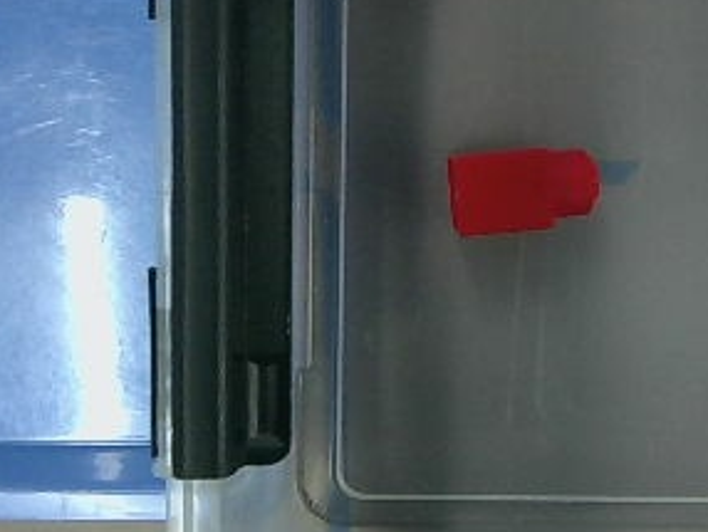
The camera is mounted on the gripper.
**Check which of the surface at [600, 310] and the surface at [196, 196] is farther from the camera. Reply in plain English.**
Of the surface at [600, 310] and the surface at [196, 196], the one with the larger depth is the surface at [600, 310].

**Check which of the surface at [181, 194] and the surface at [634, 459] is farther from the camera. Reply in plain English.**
Of the surface at [181, 194] and the surface at [634, 459], the one with the larger depth is the surface at [634, 459].

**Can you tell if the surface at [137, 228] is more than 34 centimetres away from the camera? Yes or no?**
Yes

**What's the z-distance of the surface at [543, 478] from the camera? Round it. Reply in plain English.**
In this image, the depth of the surface at [543, 478] is roughly 49 centimetres.

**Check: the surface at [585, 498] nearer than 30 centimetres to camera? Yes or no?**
No

